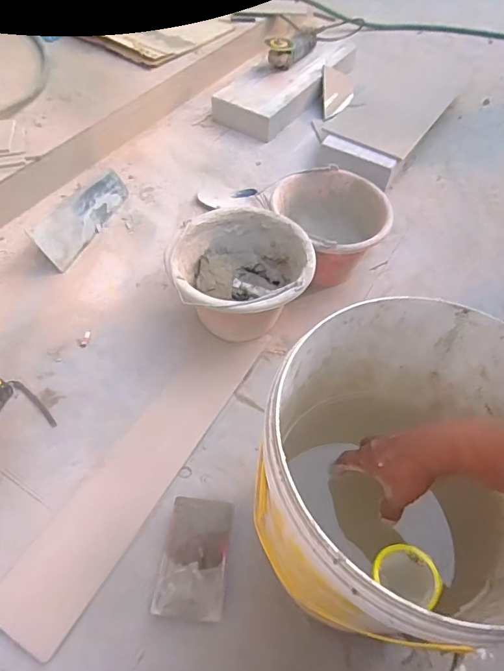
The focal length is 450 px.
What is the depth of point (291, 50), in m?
1.30
